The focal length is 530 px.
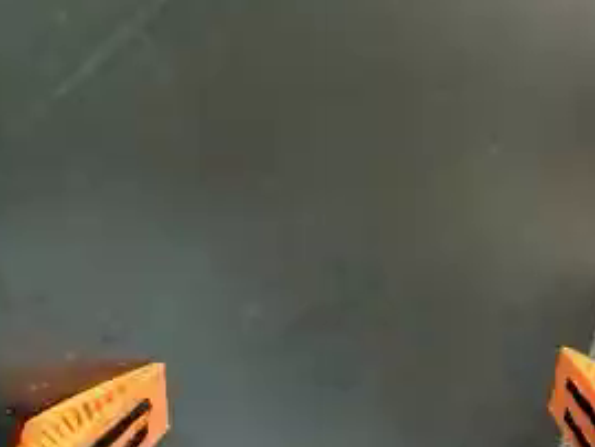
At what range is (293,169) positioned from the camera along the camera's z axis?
0.618 ft

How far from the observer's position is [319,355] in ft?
0.81

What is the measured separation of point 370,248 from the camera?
23.9 cm

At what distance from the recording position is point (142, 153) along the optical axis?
0.495ft

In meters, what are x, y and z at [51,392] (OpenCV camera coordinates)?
(-0.073, 0.051, 0.162)

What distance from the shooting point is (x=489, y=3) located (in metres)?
0.22

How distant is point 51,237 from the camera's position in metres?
0.14

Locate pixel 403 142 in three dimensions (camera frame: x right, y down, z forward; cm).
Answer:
(4.6, -3.5, 22.3)

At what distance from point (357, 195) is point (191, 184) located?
77 mm

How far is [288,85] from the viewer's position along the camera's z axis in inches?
6.82

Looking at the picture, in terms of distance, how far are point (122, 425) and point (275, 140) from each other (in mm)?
103

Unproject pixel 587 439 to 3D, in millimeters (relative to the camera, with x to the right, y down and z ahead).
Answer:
(87, 64, 147)

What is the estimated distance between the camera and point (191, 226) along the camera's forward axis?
0.17 metres

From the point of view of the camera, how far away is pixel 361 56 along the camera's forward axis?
189mm
